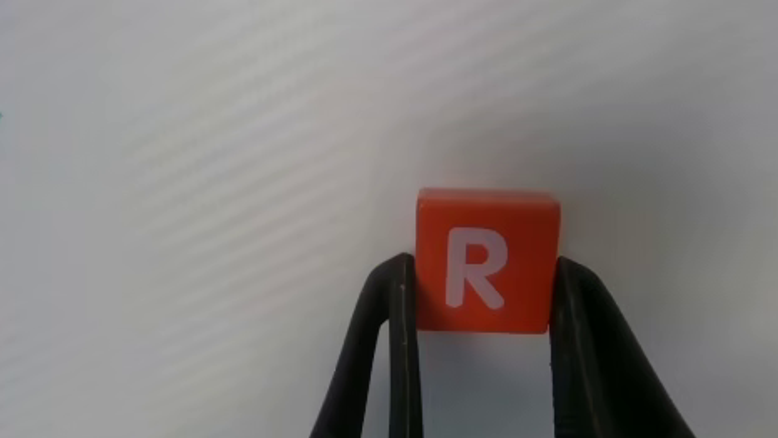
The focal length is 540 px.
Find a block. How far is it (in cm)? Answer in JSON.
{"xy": [488, 231], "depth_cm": 11.0}
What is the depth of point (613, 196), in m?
0.127
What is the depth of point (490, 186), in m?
0.126
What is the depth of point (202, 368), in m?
0.141
